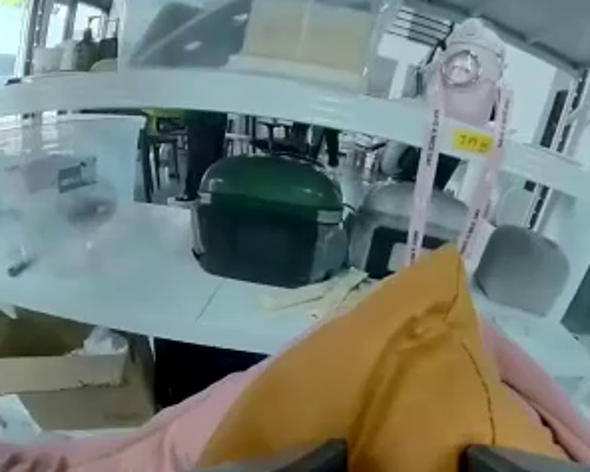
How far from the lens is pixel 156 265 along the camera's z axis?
74.4cm

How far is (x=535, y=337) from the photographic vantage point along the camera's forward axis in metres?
0.572

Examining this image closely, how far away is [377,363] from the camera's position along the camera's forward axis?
0.110m

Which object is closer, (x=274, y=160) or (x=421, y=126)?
(x=421, y=126)

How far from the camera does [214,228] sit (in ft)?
2.176

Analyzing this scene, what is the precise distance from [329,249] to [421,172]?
32.0 centimetres

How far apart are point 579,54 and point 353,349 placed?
119.6cm

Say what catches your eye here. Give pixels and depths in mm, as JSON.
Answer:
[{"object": "orange fabric", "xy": [403, 377], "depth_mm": 104}]

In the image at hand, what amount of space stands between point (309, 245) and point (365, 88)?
0.343m

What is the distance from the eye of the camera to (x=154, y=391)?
31.96 inches

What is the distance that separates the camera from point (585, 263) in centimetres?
78.4

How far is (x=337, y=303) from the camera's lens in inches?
24.30

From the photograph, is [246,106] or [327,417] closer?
[327,417]

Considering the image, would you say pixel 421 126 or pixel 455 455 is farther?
pixel 421 126

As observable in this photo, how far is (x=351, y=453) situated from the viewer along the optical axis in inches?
3.84

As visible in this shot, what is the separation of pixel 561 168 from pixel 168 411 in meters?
0.653

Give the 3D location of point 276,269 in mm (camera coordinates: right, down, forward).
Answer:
(-42, 72, 672)

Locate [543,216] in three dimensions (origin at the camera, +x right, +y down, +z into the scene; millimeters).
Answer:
(921, -119, 899)
